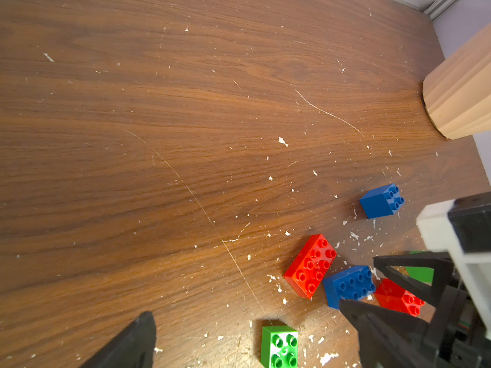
**Question:** What is the two-direction offset between the gripper axis and the green brick at column 279, row 336?
A: 25 mm to the right, 117 mm down
B: 25 mm to the left, 117 mm up
C: 25 mm to the right, 117 mm up
D: 25 mm to the left, 117 mm down
**Answer:** A

**Question:** Hey, is the blue cube at column 381, row 202 within 190 mm of your fingertips right now?
A: Yes
B: No
**Answer:** B

